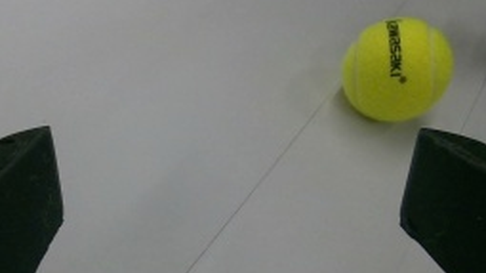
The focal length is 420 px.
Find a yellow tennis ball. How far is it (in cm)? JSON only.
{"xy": [397, 62], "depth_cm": 24.6}
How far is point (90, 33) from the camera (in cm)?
29.9
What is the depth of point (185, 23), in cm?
32.1
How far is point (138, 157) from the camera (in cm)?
24.5
